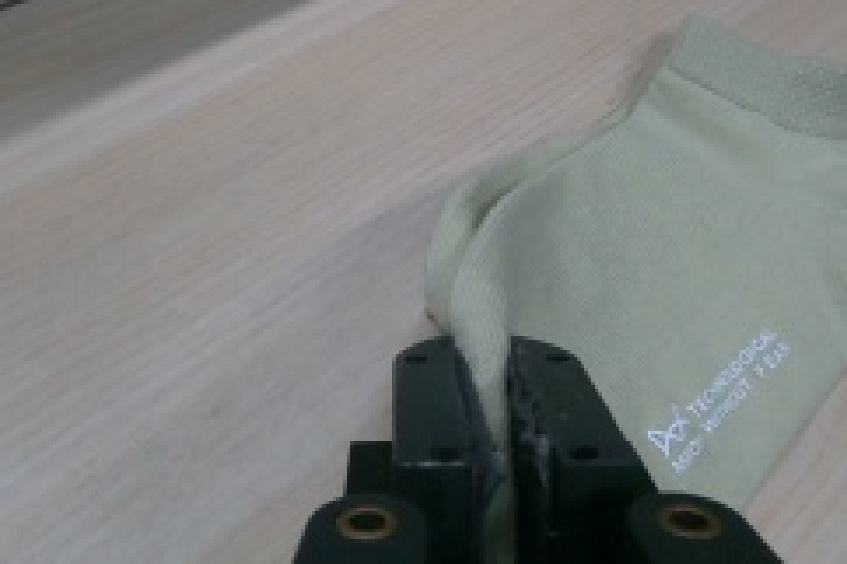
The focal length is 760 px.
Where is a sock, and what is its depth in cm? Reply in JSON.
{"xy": [712, 243], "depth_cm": 17.5}
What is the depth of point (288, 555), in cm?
13.2
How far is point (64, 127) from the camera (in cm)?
15.9
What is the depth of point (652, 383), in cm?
15.5
